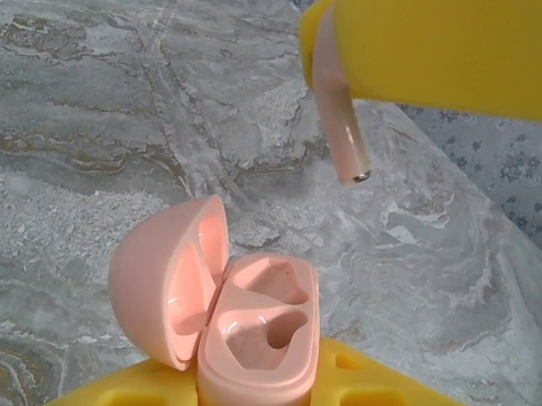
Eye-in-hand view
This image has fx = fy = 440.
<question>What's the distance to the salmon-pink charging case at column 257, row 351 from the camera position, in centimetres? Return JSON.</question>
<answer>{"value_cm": 8.0}</answer>
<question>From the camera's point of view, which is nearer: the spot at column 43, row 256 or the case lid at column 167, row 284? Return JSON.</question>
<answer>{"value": "case lid at column 167, row 284"}</answer>
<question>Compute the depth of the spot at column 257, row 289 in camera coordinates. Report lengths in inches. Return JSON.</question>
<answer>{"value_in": 3.8}</answer>
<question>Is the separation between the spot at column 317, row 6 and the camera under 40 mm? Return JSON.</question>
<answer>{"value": false}</answer>
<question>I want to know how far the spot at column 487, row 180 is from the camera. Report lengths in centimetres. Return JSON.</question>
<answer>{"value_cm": 63.8}</answer>
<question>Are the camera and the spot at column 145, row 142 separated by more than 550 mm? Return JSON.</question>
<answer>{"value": false}</answer>
